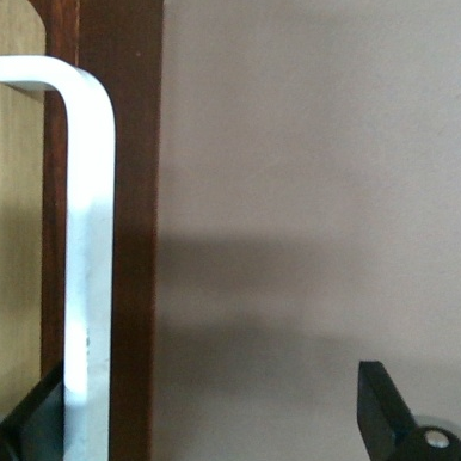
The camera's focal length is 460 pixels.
The TCP reaches the handle after a tool-frame translation of 5.7 centimeters to the left, 10.5 centimeters up and 1.7 centimeters back.
